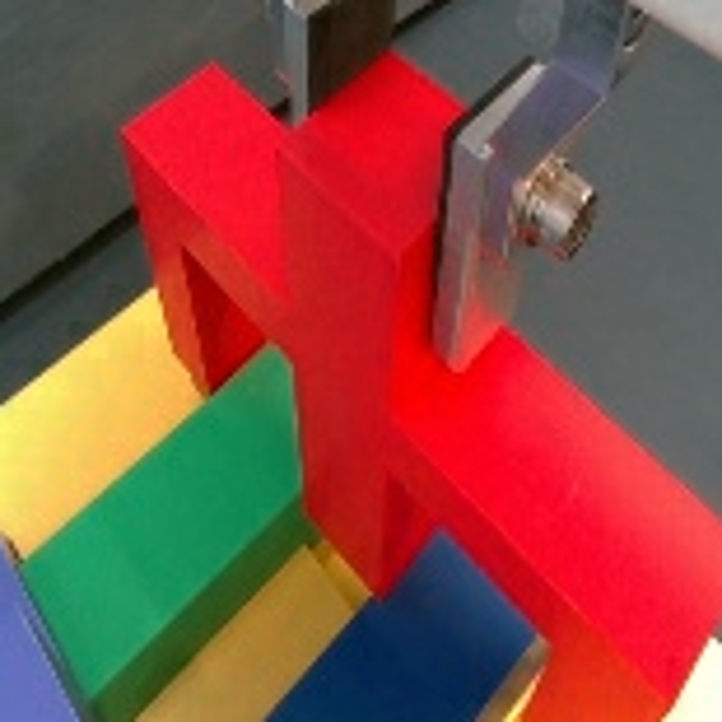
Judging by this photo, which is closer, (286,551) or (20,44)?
(286,551)

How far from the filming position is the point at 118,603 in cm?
19.2

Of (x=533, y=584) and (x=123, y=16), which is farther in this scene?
(x=123, y=16)

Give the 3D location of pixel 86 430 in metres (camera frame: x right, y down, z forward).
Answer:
(-0.094, 0.018, 0.246)

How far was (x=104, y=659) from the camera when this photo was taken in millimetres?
185

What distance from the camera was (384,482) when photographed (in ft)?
0.552

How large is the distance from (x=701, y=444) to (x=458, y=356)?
22.0 centimetres

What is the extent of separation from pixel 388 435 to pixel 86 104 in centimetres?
25.1

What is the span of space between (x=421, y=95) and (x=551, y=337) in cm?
21.3

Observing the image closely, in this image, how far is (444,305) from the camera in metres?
0.139

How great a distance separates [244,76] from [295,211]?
0.847 ft

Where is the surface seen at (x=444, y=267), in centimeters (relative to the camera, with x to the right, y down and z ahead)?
(1.5, -1.3, 13.4)

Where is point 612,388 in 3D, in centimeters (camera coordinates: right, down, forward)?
(11.4, 1.0, 33.1)

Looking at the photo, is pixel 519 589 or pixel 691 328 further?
pixel 691 328

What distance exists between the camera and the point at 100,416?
0.249 meters

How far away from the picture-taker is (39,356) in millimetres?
324

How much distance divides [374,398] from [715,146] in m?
0.335

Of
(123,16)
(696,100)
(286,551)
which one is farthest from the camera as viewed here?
(696,100)

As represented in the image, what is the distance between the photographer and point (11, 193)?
327 millimetres

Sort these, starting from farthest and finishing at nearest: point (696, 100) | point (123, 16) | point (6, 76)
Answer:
1. point (696, 100)
2. point (123, 16)
3. point (6, 76)

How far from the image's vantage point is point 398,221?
5.12 inches

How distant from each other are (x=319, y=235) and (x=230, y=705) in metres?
0.118

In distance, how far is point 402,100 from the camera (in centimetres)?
14.7
